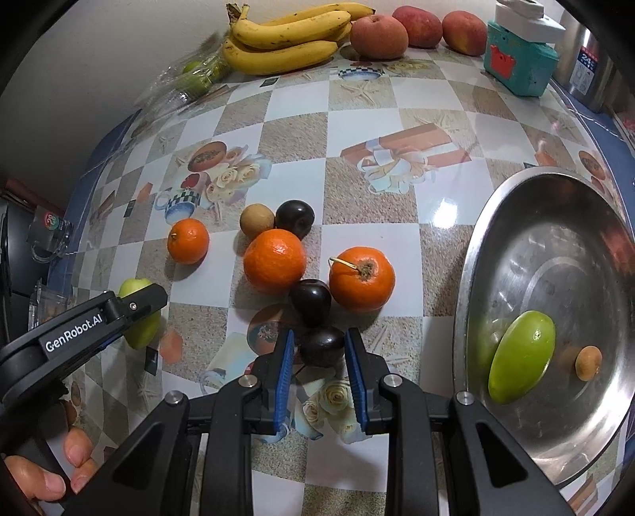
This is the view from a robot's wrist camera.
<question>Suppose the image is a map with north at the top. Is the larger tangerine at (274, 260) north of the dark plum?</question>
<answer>Yes.</answer>
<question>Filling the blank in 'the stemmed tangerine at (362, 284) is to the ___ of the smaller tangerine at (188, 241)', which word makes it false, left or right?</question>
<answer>Left.</answer>
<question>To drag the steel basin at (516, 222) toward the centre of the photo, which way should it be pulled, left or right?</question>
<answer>Left.</answer>
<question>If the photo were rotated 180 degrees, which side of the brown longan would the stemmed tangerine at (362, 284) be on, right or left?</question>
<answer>Left.</answer>
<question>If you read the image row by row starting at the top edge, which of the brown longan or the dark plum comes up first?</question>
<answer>The brown longan.</answer>
